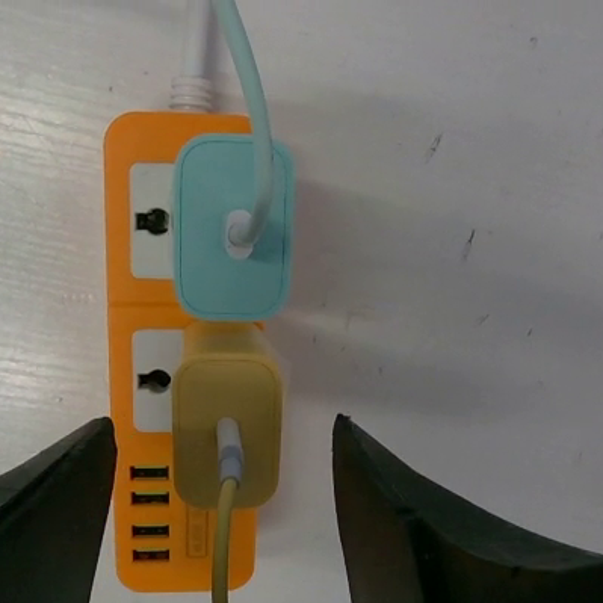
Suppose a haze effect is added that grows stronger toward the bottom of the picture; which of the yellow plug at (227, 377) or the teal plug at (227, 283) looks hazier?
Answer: the yellow plug
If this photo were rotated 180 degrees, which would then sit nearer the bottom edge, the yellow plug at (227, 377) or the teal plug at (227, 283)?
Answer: the teal plug
